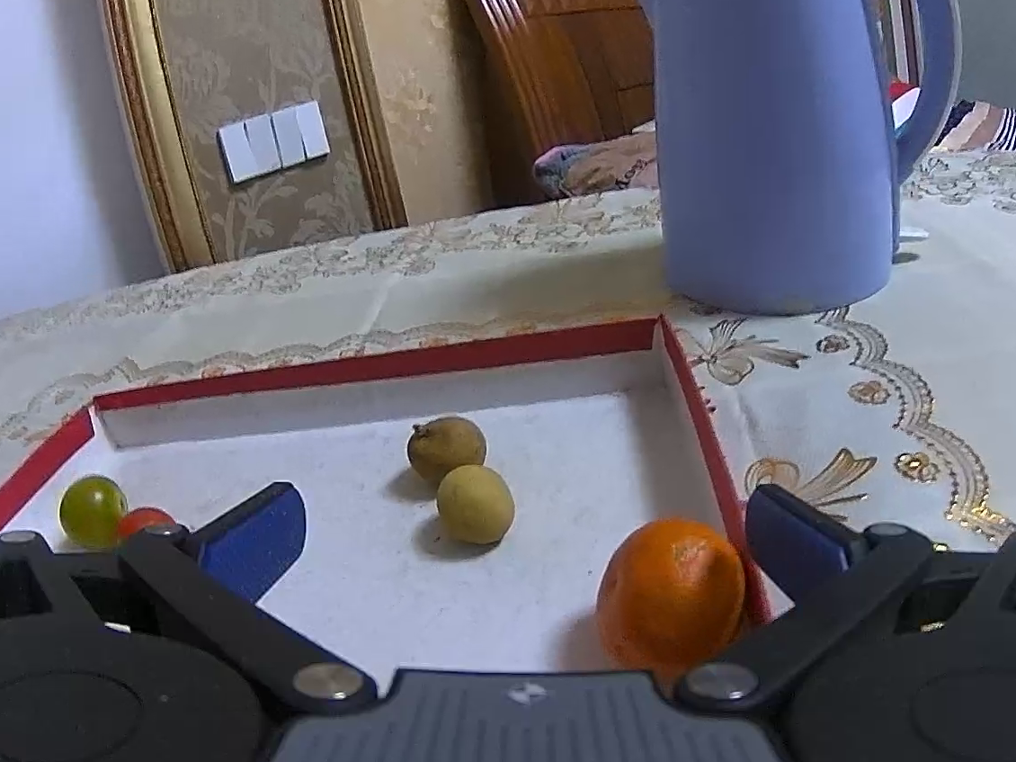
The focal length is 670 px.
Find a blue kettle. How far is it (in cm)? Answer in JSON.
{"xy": [786, 163], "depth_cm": 33.3}
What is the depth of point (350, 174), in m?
1.094
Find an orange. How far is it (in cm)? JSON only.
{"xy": [671, 589], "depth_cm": 15.2}
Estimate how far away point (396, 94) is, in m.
1.155
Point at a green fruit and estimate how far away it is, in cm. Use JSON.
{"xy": [476, 504], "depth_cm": 22.3}
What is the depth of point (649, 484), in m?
0.246
